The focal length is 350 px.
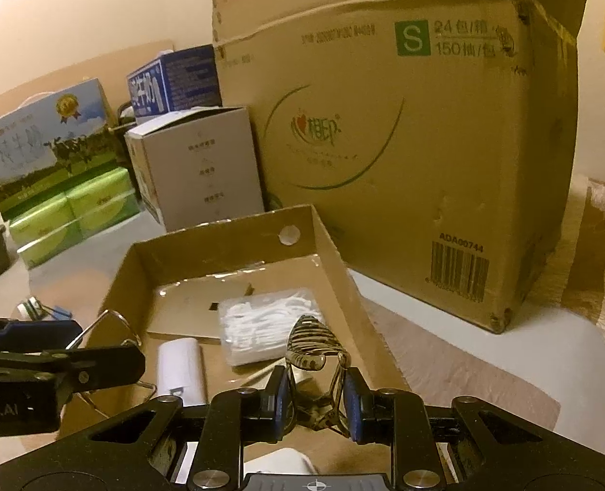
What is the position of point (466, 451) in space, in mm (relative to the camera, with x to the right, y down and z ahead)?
(37, 46, 65)

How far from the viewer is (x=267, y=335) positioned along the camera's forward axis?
0.917 feet

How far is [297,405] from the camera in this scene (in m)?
0.111

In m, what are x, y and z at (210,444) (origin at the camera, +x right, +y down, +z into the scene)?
(-0.020, 0.040, 0.064)

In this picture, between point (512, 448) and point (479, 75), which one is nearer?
point (512, 448)

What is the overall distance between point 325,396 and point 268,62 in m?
0.353

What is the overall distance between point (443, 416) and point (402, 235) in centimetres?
24.8

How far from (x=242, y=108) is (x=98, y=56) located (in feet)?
5.315

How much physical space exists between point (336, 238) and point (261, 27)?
0.834 feet

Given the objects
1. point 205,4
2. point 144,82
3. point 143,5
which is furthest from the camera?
point 143,5

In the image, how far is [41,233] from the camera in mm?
534

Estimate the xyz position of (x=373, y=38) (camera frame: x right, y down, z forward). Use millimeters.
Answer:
(54, -166, 247)

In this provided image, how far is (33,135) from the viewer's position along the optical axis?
52.1 cm

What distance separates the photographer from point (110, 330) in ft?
0.903

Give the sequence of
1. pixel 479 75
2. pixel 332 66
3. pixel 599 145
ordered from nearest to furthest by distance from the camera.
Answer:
1. pixel 479 75
2. pixel 332 66
3. pixel 599 145

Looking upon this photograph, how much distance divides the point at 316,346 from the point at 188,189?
0.319 metres

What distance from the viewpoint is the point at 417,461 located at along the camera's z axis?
0.057 meters

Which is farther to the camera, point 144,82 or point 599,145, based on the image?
point 599,145

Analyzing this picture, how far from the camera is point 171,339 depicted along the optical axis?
0.323 m

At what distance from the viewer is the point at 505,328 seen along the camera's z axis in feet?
0.908

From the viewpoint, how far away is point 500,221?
9.26 inches

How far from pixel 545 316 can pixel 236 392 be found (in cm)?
31.3

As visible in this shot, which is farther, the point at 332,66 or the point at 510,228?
the point at 332,66
